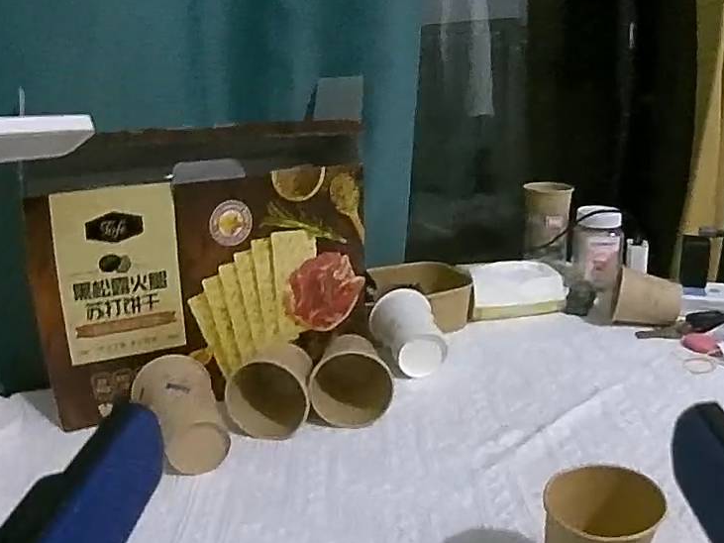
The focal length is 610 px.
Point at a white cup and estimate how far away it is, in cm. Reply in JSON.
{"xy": [402, 322], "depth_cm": 63.7}
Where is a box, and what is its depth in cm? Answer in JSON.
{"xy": [215, 246], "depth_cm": 53.6}
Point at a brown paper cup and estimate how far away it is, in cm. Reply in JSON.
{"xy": [600, 514], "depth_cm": 33.4}
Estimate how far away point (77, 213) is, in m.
0.46
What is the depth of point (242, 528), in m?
0.38
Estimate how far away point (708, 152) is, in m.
1.15
